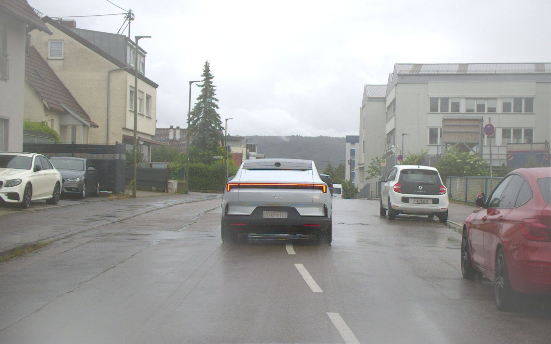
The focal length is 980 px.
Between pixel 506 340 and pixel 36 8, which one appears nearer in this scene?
pixel 506 340

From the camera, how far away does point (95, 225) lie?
21.0 m

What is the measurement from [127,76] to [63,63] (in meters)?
3.67

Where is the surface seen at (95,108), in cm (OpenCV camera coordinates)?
(-989, -333, 5456)

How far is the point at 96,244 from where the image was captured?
17041 millimetres

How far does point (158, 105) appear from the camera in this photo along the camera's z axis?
63.1 meters

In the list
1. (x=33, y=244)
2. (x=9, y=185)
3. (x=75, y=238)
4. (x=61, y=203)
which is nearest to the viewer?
(x=33, y=244)

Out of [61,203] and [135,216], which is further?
[61,203]

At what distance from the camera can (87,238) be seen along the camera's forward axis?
734 inches

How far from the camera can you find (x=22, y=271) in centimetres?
1321

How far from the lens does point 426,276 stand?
12.9 meters

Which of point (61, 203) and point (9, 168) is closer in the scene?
point (9, 168)

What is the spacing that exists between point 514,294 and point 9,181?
17863mm

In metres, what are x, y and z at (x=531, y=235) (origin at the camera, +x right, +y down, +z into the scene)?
(2.46, 0.64, 9.39)

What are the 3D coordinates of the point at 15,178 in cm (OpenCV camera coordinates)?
(-655, 24, 2495)

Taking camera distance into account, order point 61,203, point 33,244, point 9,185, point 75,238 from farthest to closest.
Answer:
1. point 61,203
2. point 9,185
3. point 75,238
4. point 33,244

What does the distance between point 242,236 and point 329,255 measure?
202cm

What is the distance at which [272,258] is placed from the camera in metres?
16.3

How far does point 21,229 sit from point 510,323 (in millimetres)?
11646

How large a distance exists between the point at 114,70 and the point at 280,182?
3959 centimetres

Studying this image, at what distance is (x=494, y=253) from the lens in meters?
11.3

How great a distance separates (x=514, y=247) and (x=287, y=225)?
697 cm

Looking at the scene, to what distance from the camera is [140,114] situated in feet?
183
